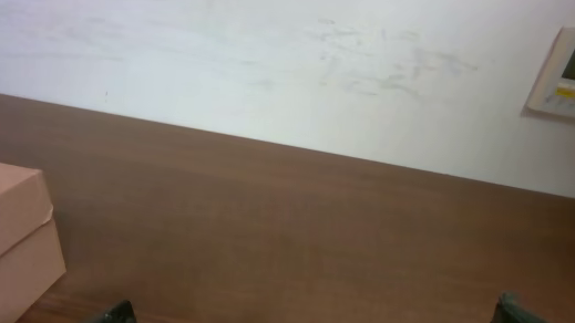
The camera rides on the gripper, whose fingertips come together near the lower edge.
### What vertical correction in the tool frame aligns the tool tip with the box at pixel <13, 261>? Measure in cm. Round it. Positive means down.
8

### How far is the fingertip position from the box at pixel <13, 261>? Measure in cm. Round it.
25

